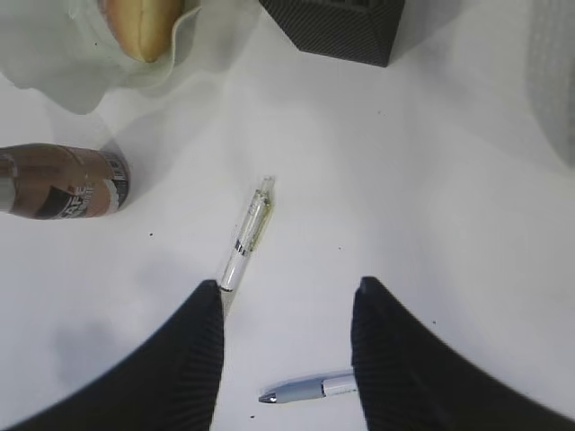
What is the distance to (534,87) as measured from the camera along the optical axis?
0.300 m

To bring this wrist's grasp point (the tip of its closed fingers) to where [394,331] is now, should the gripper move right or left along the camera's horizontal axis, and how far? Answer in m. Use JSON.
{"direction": "right", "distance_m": 0.022}

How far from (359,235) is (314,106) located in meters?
0.107

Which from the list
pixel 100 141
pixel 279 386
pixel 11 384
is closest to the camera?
pixel 279 386

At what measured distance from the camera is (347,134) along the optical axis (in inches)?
13.27

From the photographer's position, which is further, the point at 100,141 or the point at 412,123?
the point at 100,141

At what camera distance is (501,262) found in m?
0.305

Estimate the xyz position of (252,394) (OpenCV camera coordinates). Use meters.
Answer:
(-0.029, 0.159, 0.360)

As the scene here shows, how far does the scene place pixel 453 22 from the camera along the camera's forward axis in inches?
12.42

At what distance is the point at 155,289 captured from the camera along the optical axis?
38.8cm

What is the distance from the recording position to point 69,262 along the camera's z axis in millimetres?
417

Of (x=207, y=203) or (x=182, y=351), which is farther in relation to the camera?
(x=207, y=203)

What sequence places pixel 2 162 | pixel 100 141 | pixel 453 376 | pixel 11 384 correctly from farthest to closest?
pixel 11 384
pixel 100 141
pixel 2 162
pixel 453 376

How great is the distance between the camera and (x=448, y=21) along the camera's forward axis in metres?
0.316

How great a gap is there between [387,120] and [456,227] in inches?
3.62

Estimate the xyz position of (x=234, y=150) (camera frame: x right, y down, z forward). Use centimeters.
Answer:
(-4.6, -4.0, 36.5)

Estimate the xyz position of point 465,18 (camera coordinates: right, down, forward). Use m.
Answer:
(0.124, -0.127, 0.313)

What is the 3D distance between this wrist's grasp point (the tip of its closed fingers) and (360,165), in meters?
0.226

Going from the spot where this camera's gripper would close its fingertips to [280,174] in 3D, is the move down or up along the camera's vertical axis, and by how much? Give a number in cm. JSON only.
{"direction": "up", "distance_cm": 4.4}

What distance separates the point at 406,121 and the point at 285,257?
0.457ft

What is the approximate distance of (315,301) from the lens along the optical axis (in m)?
0.344

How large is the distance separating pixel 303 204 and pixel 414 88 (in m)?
0.119

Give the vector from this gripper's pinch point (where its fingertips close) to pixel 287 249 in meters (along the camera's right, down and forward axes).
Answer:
(0.000, 0.015, 0.230)

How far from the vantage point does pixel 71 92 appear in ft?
1.171

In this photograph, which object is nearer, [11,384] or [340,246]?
[340,246]

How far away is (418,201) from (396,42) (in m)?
0.118

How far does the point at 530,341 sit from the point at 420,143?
6.07 inches
